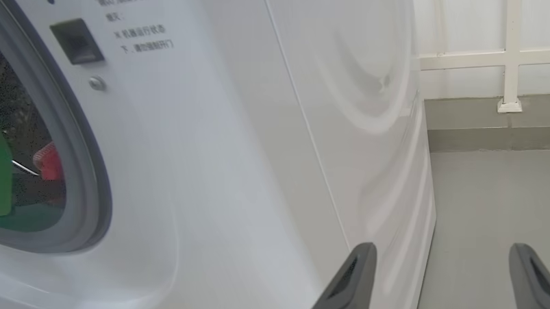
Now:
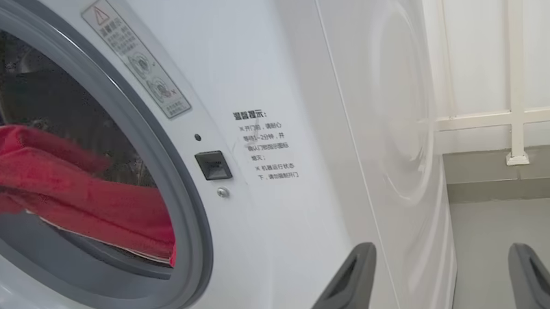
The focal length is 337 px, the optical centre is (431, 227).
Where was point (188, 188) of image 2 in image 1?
[57, 78]
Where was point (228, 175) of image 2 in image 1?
[97, 57]
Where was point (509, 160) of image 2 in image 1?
[500, 107]
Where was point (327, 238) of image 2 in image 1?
[231, 146]
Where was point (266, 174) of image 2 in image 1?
[131, 44]
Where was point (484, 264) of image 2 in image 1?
[465, 216]
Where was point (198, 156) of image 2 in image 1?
[55, 27]
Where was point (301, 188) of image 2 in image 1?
[181, 67]
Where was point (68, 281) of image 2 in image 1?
out of view
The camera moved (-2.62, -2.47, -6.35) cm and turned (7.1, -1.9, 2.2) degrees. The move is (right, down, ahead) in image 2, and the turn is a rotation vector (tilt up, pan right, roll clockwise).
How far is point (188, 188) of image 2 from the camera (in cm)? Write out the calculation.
In image 1: (57, 78)
Lens distortion: too large to triangulate
Estimated depth ≈ 27.3 cm
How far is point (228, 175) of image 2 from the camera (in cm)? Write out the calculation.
In image 1: (97, 57)
Lens distortion: too large to triangulate
Estimated depth ≈ 25.6 cm
